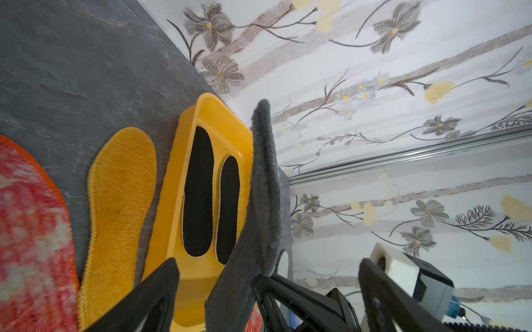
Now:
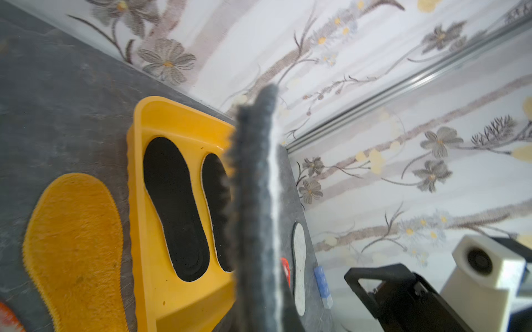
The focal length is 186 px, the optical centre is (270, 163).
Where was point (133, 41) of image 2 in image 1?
[203, 51]
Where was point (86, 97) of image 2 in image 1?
[161, 78]
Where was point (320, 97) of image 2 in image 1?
[331, 142]
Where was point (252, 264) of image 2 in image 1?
moved
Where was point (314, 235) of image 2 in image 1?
[296, 271]
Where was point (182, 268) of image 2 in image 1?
[188, 241]
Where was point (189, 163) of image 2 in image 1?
[215, 157]
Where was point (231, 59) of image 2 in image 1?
[270, 88]
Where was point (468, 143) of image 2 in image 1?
[452, 220]
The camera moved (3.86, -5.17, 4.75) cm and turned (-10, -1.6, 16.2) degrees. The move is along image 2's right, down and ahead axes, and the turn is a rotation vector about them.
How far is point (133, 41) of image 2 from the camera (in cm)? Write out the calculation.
In image 1: (203, 51)
Lens distortion: small, but non-square pixels can throw off triangulation
Depth ~ 34.8 cm
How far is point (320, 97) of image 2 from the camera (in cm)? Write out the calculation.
In image 1: (331, 142)
Lens distortion: small
Without the rotation = (331, 142) rotated by (10, 1.6, -16.2) degrees = (326, 90)
Shift in y = 90 - 97 = -7 px, too small to triangulate
Depth ~ 66.0 cm
